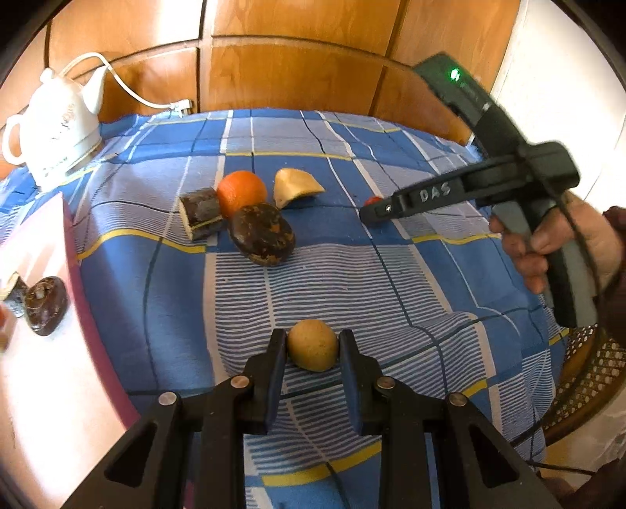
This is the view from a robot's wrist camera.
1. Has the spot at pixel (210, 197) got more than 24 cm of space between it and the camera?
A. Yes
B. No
B. No
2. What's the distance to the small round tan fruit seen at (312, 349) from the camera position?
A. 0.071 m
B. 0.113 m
B. 0.113 m
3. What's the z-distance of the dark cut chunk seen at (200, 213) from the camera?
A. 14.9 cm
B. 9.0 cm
A. 14.9 cm
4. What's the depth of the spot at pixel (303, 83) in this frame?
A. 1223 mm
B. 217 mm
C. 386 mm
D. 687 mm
C. 386 mm
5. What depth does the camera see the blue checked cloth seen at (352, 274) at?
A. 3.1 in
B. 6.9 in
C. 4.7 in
B. 6.9 in
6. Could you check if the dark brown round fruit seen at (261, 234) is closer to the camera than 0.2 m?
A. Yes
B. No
A. Yes
